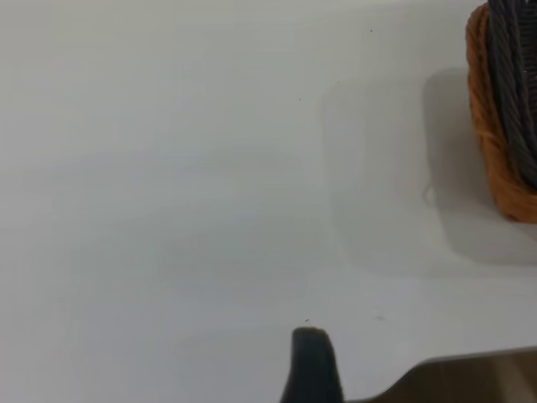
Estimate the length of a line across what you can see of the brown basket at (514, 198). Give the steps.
True span ≈ 17.3 cm
Edges: (468, 20), (521, 221)
Span in pixels = sqrt((521 - 468)^2 + (221 - 20)^2) = 208 px
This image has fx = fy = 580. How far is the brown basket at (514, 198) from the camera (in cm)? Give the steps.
Distance = focal length * true span / span in pixels = 580 * 17.3 / 208 = 48.2 cm
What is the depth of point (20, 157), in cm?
54.3
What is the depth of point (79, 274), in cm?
49.4
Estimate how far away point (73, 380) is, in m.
0.458
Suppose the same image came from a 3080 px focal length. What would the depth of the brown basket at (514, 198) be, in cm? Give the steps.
Distance = focal length * true span / span in pixels = 3080 * 17.3 / 208 = 256.2 cm
